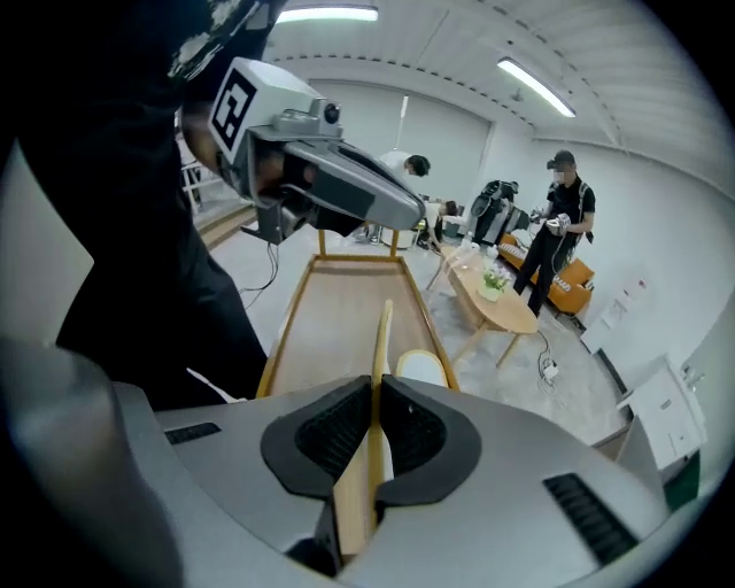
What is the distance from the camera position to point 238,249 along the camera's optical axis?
189.2 centimetres

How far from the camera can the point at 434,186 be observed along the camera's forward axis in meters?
3.192

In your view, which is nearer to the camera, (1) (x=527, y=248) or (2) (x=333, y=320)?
(2) (x=333, y=320)

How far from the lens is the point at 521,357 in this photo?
1154mm

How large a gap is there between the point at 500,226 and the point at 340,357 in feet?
14.659

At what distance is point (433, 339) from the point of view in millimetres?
322

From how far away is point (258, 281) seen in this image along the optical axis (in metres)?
1.492

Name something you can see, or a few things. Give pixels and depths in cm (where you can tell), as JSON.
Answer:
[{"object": "round wooden side table", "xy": [493, 301], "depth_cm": 89.0}, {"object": "tan sole", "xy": [376, 379]}]

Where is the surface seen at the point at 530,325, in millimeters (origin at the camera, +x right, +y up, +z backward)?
(852, -179, -771)

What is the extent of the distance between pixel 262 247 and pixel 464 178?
3.931 m

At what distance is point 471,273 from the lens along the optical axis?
1117 mm

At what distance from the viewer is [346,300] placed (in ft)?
1.315

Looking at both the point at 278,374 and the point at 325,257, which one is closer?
the point at 278,374

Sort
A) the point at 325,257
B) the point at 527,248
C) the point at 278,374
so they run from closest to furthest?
the point at 278,374 → the point at 325,257 → the point at 527,248

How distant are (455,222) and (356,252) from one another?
237.6 centimetres

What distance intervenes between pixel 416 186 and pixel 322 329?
379.4 centimetres

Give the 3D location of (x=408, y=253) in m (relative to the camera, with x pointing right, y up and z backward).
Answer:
(0.451, 0.564, -2.386)

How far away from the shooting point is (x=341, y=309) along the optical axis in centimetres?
37.5
